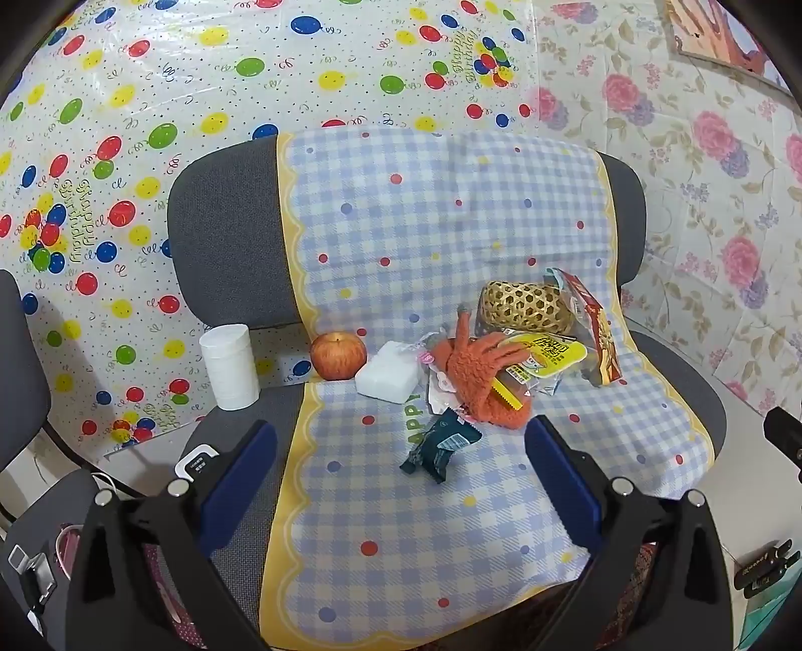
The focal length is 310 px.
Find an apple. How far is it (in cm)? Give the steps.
Position in the image: (337, 355)
Endpoints: (311, 356), (366, 356)
Size in the image = 366 - 311 = 55 px
True size ≈ 8.0 cm
Distance from the camera = focal length * true size / size in the image = 310 * 8.0 / 55 = 45.1 cm
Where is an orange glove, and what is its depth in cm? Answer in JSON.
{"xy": [480, 373], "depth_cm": 33.5}
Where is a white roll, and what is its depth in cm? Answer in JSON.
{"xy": [228, 365], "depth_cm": 36.2}
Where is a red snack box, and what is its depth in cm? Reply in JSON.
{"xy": [593, 326], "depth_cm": 39.4}
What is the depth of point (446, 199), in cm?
40.1
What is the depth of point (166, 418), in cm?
54.2
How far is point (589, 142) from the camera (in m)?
0.57
